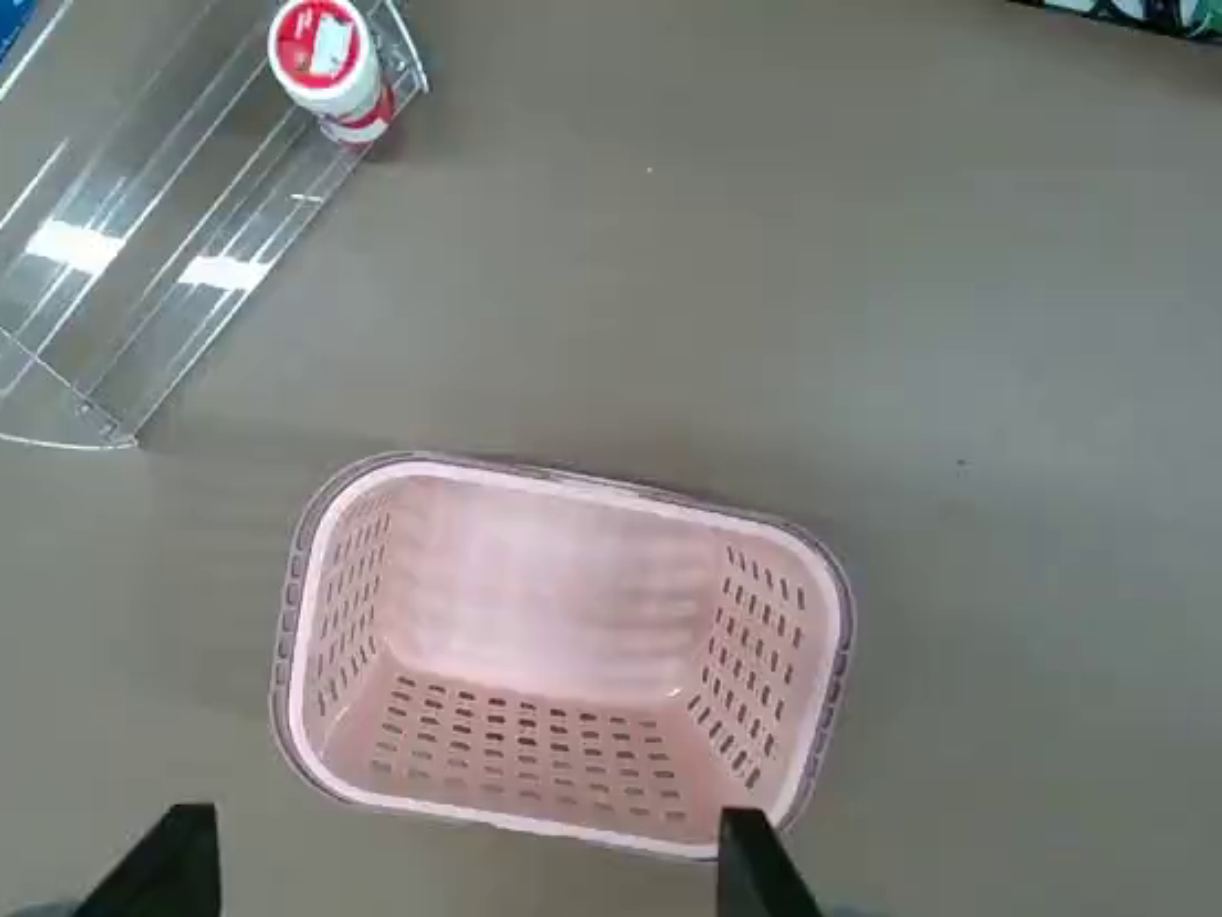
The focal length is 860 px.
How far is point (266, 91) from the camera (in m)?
0.555
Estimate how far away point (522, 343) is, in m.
0.593
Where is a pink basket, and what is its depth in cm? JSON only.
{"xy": [560, 666], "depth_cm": 62.9}
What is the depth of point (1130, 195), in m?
0.583
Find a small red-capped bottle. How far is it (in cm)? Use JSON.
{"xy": [328, 54], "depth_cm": 44.5}
